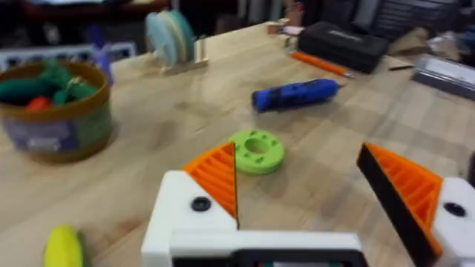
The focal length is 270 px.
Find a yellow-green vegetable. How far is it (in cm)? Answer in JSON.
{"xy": [64, 248], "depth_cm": 25.3}
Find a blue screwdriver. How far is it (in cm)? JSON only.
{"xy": [297, 94], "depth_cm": 54.2}
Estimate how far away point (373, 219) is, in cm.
36.4
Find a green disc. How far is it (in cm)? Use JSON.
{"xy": [255, 150], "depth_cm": 43.6}
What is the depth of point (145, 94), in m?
0.539
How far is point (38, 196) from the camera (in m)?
0.331
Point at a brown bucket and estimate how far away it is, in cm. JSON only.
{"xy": [55, 122], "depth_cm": 32.6}
